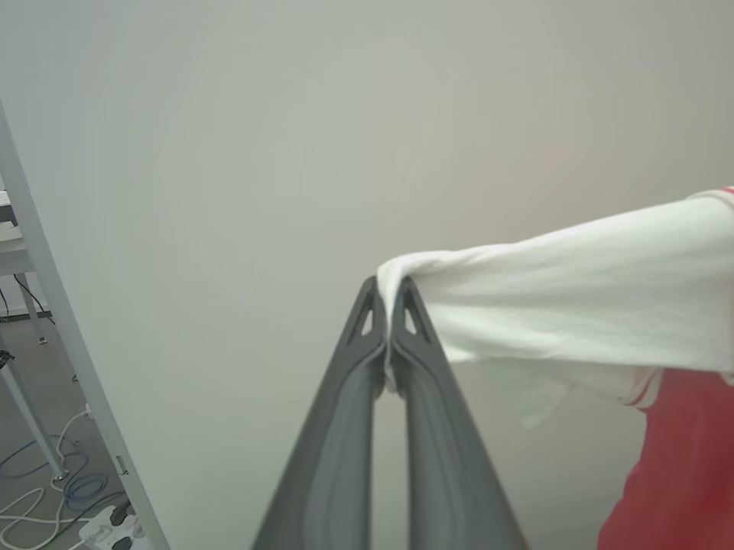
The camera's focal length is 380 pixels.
Seen from the camera, the point at [595, 411] lies at a depth of 490 millimetres.
Along the camera's viewing axis, the point at [92, 525] is 880 millimetres out.
The difference in camera distance, the point at [158, 470] minus the point at [128, 80], is 165 millimetres.
Looking through the camera, the point at [53, 103] is about 351 millimetres away.
The z-distance from the camera to the point at [442, 140] is 376 millimetres.
Along the camera's viewing axis, the point at [305, 287] is 428 millimetres out.
The straight-line distance between the point at [305, 287] and the point at [53, 103] is 310 millimetres.
